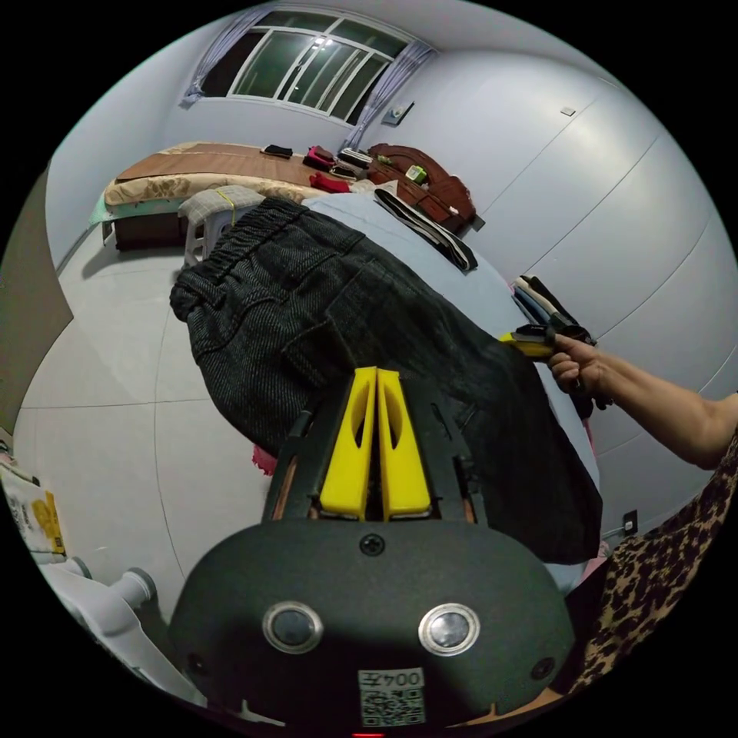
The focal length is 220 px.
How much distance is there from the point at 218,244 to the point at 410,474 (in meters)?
0.27

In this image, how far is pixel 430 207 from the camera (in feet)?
4.69

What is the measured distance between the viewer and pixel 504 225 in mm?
1206

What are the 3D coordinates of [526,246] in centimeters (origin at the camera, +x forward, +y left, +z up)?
(112.5, -107.0, 91.6)

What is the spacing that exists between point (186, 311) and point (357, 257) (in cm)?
18.0

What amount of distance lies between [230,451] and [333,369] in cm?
87.6

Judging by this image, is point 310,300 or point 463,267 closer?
point 310,300

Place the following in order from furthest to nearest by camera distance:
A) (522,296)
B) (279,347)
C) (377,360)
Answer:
(522,296) > (377,360) > (279,347)

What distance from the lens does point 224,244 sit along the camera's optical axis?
0.17 m

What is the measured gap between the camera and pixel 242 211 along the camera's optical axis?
78.6cm

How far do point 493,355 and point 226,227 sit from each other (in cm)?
127.8

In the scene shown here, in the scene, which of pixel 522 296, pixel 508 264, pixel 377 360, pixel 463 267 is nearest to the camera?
pixel 377 360

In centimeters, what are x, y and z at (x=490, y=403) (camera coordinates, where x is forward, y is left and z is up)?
(25.5, -15.1, -3.5)

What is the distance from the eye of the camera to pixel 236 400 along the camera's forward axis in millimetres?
120

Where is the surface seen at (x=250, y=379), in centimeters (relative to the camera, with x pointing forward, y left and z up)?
(12.7, 8.2, -0.2)

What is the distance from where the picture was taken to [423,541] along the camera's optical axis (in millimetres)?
45

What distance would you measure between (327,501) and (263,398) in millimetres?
90

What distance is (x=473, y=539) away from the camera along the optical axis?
0.145ft

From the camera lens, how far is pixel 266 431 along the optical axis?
12.2 cm

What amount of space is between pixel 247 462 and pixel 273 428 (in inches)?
33.34

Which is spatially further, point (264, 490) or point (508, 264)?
point (508, 264)

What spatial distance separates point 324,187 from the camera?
1205 mm

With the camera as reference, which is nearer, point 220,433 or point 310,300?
point 310,300
